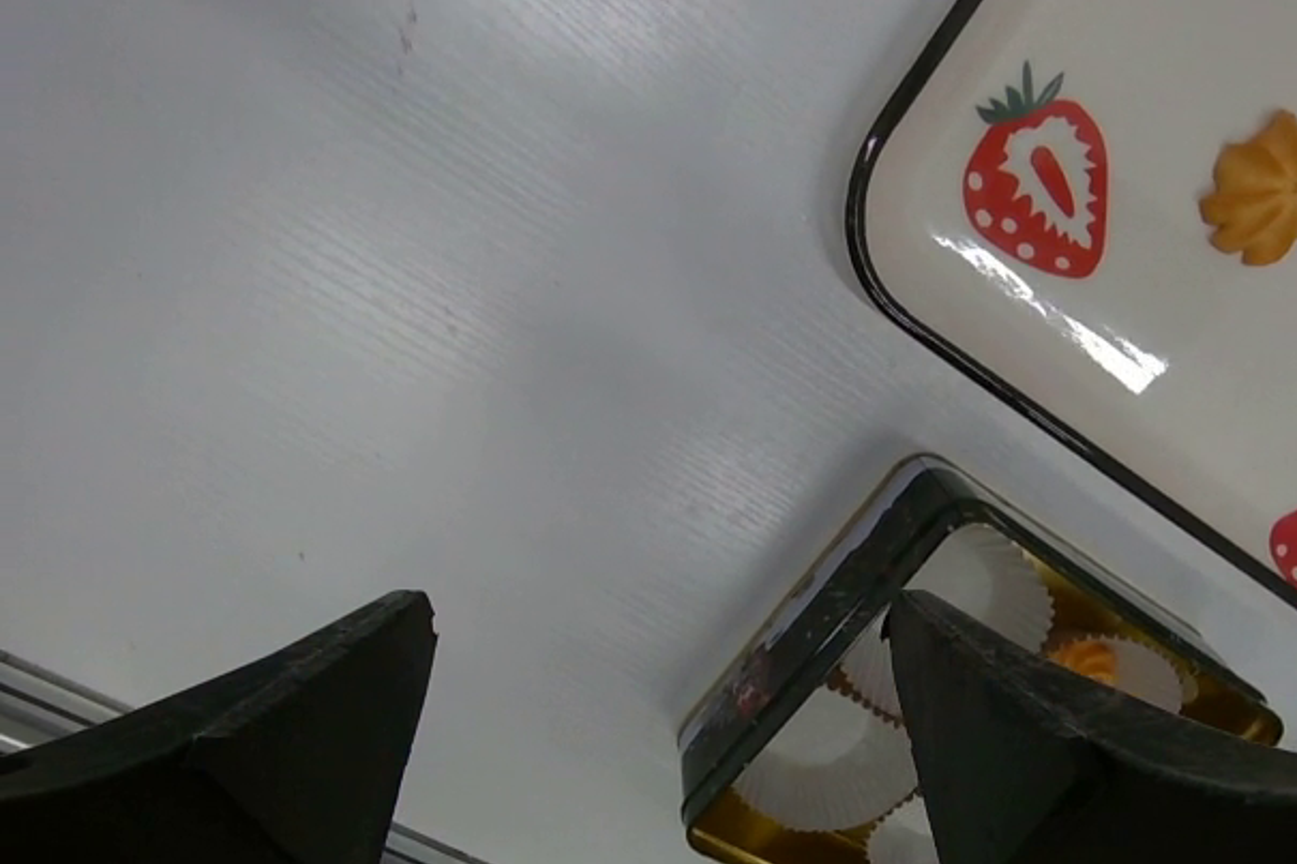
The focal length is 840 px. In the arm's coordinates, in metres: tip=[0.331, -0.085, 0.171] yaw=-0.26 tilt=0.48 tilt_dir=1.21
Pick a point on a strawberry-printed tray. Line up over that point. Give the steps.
Strawberry-printed tray: at (1111, 191)
Where the gripper would land: (651, 379)
Offset right in the picture ≈ 0.150 m
Offset up in the picture ≈ 0.061 m
Picture right, in the arm's axes = (cos(yaw), sin(yaw)) = (cos(-0.26), sin(-0.26)) = (0.966, -0.257)
Picture up, in the arm's axes = (-sin(yaw), cos(yaw)) = (0.257, 0.966)
Move = offset right * picture right + offset up * picture up = 0.150 * (0.966, -0.257) + 0.061 * (0.257, 0.966) = (0.161, 0.020) m
Goal = tip + move = (0.331, -0.085) + (0.161, 0.020) = (0.492, -0.065) m
Distance to move = sqrt(0.161^2 + 0.020^2) = 0.162 m
Lined up before the move (within 0.02 m)? 0.162 >= 0.02, so no
